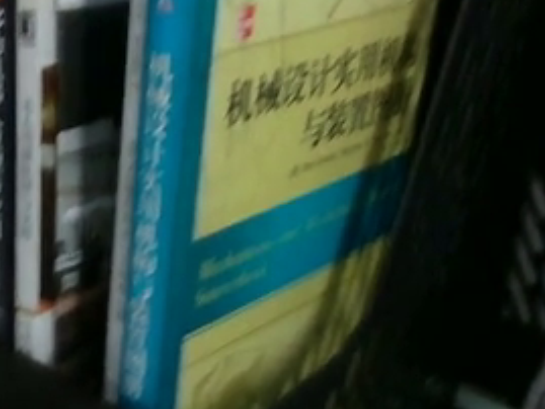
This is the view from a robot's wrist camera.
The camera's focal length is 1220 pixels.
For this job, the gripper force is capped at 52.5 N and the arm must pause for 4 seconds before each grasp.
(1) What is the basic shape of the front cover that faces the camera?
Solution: The front cover is rectangular.
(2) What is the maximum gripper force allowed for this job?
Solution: The gripper force is capped at 52.5 N.
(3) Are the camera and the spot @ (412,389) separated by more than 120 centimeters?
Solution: nope
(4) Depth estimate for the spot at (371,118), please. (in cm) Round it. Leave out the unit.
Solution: 56
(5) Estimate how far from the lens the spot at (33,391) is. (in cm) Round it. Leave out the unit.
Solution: 50
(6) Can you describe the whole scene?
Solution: A yellow and blue book with Chinese characters on its cover stands upright beside other books or similar upright items on the left. The surroundings are dark, and the picture is rather blurry.
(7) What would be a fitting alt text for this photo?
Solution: Blurry close-up of a yellow and blue Chinese-language book standing upright in a dark space.
